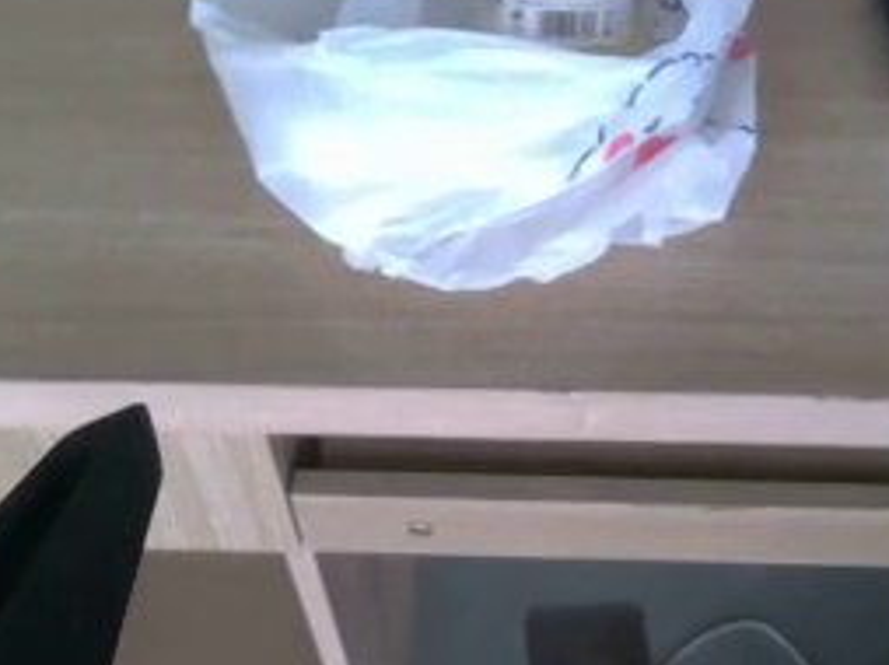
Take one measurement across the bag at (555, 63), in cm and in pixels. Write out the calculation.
Physical span ≈ 21.1 cm
Edges: (211, 63), (754, 63)
Apparent span = 754 - 211 = 543 px
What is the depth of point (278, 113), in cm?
40.1
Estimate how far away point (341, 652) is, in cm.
67.3
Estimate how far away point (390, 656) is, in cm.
89.2
